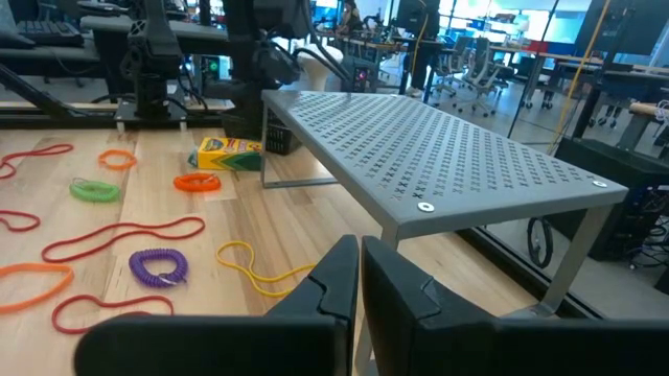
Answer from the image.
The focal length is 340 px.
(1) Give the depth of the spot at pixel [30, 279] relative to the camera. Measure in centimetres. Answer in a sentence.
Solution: From where the picture was taken, the spot at pixel [30, 279] is about 28.6 centimetres away.
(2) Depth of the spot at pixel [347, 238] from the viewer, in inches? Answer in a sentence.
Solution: Seen from the camera, the spot at pixel [347, 238] lies at a depth of 4.0 inches.
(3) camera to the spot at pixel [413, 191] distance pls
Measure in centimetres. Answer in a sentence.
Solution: The spot at pixel [413, 191] appears at a camera distance of 21.0 centimetres.
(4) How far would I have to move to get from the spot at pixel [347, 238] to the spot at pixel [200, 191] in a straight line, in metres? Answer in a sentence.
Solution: The Euclidean distance from the spot at pixel [347, 238] to the spot at pixel [200, 191] measures 0.399 metres.
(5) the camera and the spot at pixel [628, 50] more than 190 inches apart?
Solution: no
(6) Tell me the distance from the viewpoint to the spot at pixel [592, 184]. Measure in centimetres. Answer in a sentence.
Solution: The camera is separated from the spot at pixel [592, 184] by 25.8 centimetres.
